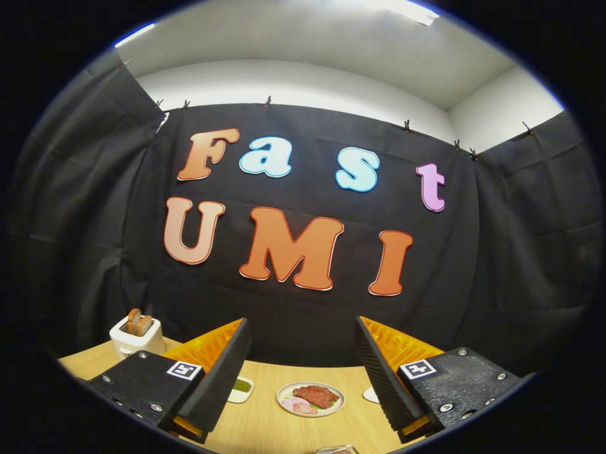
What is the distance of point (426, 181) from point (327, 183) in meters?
0.51

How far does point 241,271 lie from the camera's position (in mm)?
769

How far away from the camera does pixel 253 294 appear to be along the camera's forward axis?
29.85 inches

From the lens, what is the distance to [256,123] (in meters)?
0.92

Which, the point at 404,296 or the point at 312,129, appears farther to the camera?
the point at 312,129

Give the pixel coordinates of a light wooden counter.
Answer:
(262, 428)

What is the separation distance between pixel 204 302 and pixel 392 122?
58.68 inches

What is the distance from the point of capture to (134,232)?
0.77 m

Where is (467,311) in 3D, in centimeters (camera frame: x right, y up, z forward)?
(87.1, -50.2, 74.0)

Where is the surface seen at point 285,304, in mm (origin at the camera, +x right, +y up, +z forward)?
(-71, -348, 753)

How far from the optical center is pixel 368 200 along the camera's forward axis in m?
0.84

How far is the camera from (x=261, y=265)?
77.4cm

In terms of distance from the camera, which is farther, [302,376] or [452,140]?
[452,140]

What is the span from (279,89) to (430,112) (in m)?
1.39

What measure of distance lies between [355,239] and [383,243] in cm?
12.6

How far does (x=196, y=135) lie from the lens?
2.923 feet

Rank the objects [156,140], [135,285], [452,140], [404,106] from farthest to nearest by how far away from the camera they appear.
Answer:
1. [404,106]
2. [452,140]
3. [156,140]
4. [135,285]

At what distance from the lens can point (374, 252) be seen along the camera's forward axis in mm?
800
